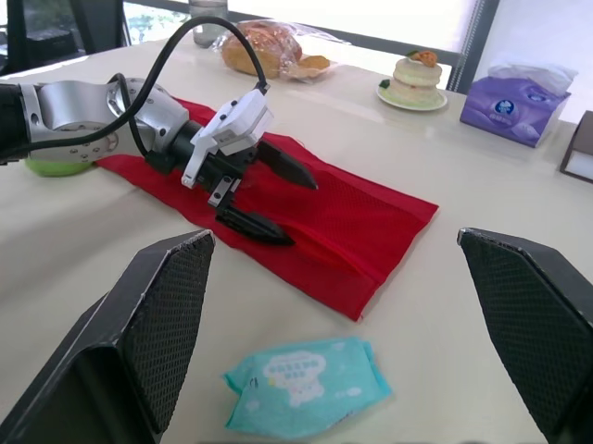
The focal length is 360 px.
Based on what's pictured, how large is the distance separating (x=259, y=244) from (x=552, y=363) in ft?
0.913

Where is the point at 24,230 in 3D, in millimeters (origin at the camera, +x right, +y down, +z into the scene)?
(-264, 7, 340)

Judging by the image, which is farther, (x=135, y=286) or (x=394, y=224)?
(x=394, y=224)

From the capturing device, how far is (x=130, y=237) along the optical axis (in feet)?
1.107

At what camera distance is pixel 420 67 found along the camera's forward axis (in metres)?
0.551

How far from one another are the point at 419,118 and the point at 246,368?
47.2 centimetres

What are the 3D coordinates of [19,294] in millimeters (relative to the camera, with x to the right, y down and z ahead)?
(-226, 57, 285)

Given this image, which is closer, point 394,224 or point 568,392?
point 568,392

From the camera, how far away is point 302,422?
8.14 inches

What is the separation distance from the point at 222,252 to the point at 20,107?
7.55 inches

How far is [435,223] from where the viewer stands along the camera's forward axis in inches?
14.27

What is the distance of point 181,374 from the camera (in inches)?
2.99

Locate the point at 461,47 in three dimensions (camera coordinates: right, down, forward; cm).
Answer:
(33.8, -36.7, 74.0)

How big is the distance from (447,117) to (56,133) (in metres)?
0.522

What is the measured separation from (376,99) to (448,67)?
0.277 metres

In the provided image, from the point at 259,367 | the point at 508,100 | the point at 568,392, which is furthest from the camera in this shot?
the point at 508,100

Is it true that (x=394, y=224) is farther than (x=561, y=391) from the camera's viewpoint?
Yes

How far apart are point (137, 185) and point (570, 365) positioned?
16.10 inches

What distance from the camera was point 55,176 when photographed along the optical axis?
0.405m

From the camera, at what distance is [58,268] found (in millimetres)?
306

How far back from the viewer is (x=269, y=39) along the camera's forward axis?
2.064 feet

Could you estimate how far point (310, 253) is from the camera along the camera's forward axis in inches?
12.72

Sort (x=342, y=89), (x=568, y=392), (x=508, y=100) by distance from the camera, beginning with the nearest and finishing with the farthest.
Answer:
(x=568, y=392)
(x=508, y=100)
(x=342, y=89)
